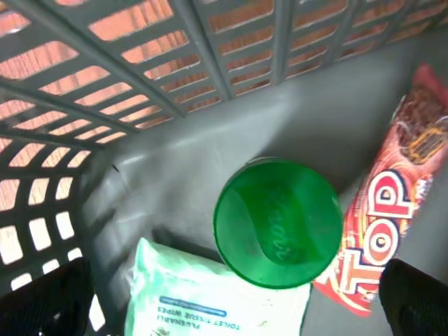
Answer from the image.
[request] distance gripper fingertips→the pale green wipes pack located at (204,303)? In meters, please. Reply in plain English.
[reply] Distance is 0.140 m.
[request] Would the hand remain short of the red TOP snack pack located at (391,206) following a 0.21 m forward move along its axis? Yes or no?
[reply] no
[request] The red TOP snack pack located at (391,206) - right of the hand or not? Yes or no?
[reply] yes
